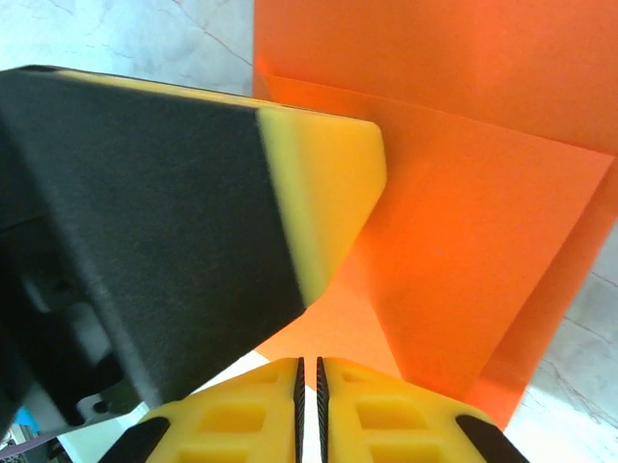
[request] How far is it from the point at column 594, row 133 over to the paper @ column 483, row 240? Roughly is fine. Write numbers in words.
[reply] three centimetres
[request] Estimate the camera's range to the paper @ column 483, row 240. Roughly is fine. Write numbers in words.
[reply] nine centimetres
[request] I want to know how far the point at column 323, row 174 is from the camera. Roughly is fine. Write numbers in words.
[reply] six centimetres
[request] How far do you reckon the point at column 74, row 339 is from the point at column 552, row 395? Roughly is fine. Write numbers in words.
[reply] ten centimetres
[request] Give me the depth of the point at column 160, row 391. Roughly is fine. Write numbers in words.
[reply] six centimetres
